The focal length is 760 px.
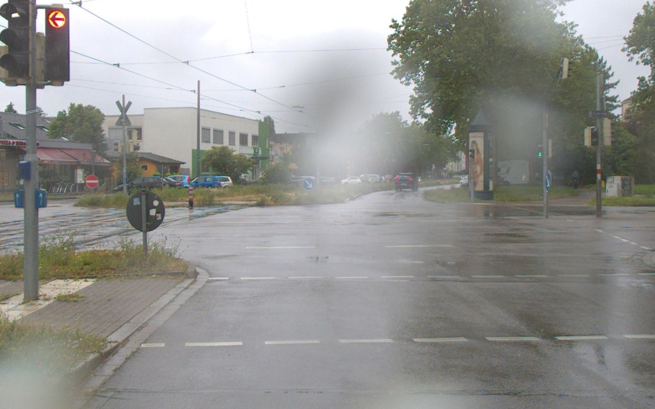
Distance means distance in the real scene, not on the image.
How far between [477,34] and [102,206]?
27323 millimetres

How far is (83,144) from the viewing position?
66083mm

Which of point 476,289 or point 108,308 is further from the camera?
point 476,289

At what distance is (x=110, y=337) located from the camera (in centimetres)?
682

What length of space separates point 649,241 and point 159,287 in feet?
38.8

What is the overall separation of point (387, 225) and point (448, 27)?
34.4 meters

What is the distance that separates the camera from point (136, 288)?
385 inches

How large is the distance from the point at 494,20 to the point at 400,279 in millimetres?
42427

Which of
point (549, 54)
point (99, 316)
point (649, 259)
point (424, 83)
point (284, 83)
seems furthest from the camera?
point (424, 83)

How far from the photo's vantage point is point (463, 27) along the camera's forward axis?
166ft

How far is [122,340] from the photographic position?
7019 millimetres

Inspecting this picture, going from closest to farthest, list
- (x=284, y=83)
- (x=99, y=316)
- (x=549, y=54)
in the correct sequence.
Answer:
(x=99, y=316), (x=284, y=83), (x=549, y=54)

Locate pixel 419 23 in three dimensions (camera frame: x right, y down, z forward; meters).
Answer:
(6.37, -11.94, 52.14)

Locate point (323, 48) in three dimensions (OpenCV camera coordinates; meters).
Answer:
(-0.21, -7.02, 35.56)

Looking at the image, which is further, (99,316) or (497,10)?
(497,10)

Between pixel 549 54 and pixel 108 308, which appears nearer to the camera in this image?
pixel 108 308

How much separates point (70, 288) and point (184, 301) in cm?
171

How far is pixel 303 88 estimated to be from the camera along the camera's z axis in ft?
117

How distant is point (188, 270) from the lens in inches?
429

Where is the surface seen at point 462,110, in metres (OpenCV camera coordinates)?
(9.81, -6.53, 55.20)

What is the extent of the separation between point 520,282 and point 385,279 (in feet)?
6.24

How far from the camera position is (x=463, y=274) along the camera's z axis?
38.3ft

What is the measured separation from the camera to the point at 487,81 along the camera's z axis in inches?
2013
